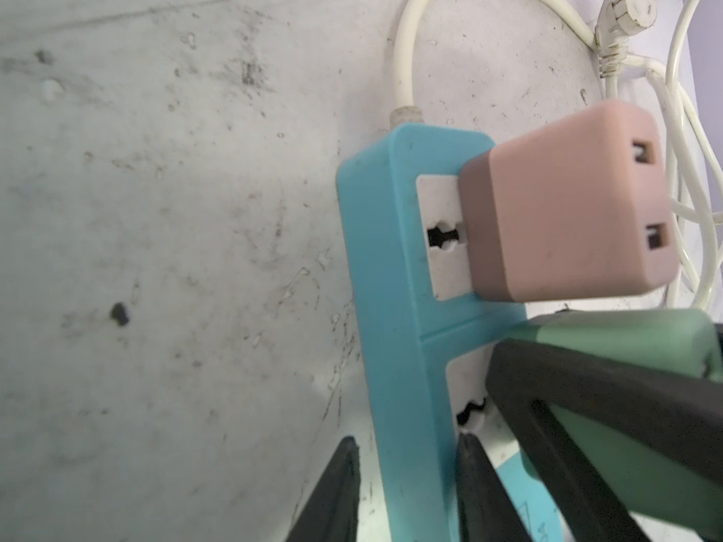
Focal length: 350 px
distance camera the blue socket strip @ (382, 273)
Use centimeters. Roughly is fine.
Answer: 10 cm
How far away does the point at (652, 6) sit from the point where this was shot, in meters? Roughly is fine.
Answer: 0.19 m
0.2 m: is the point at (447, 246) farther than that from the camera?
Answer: no
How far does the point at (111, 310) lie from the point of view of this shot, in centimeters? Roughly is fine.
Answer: 9 cm
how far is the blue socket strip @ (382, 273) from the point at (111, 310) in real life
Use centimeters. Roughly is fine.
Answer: 6 cm
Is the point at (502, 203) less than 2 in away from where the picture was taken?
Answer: no
